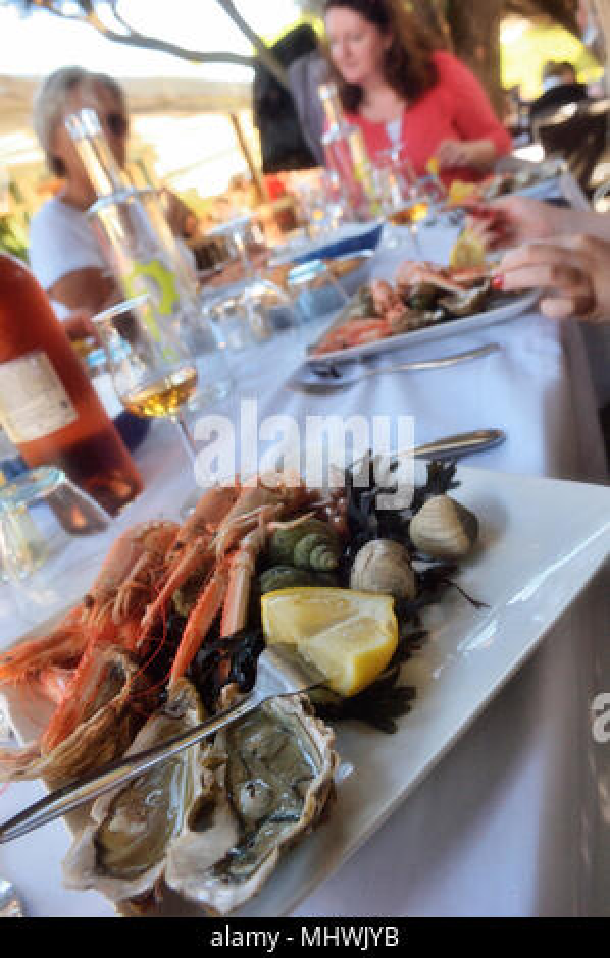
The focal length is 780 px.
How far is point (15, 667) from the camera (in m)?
0.416
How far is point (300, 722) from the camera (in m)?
0.318
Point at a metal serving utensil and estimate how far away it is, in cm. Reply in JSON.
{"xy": [366, 374], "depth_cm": 63.0}
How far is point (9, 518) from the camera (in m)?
0.569
